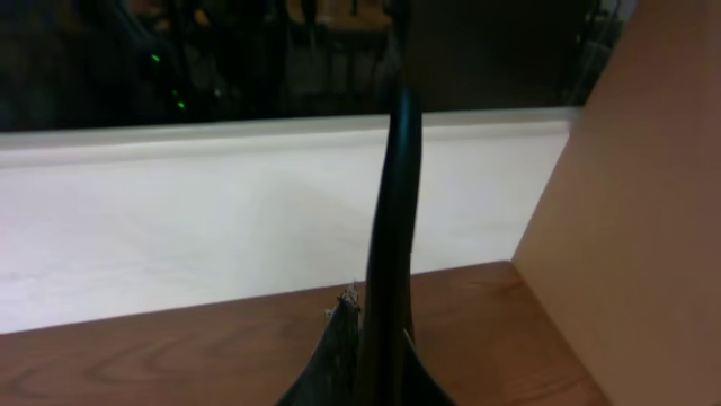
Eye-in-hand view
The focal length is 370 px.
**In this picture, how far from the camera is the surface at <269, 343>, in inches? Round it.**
That's 27 inches.

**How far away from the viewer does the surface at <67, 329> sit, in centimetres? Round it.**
Roughly 68 centimetres from the viewpoint.

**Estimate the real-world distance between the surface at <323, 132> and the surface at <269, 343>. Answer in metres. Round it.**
Somewhere around 0.41 metres.

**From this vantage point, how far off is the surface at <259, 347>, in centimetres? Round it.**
Estimated at 68 centimetres.

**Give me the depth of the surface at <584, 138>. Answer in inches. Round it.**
25 inches or so.

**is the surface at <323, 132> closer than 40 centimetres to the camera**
No.

